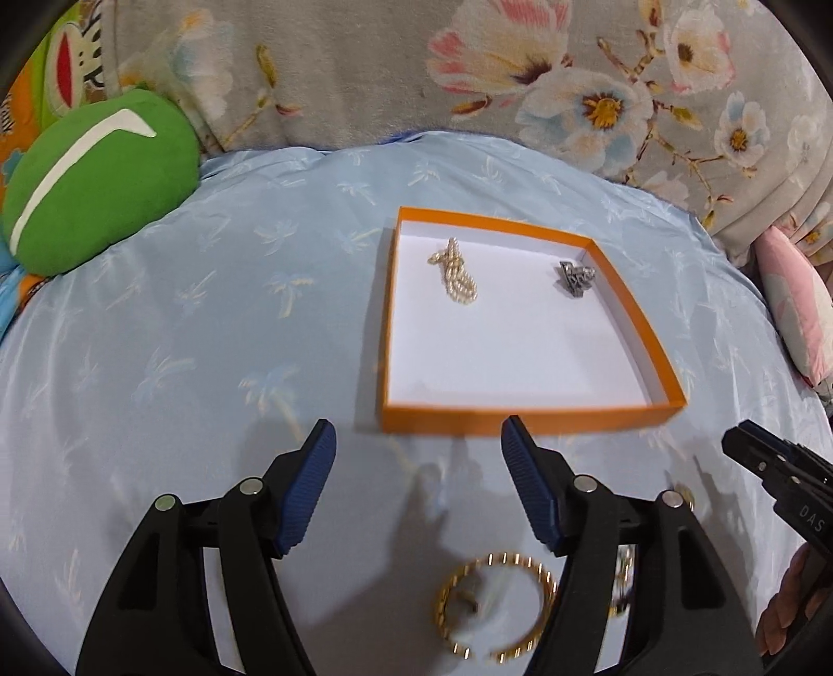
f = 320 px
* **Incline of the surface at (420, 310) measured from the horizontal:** 1°
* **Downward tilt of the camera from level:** 48°
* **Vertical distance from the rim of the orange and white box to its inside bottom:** 2.9 cm
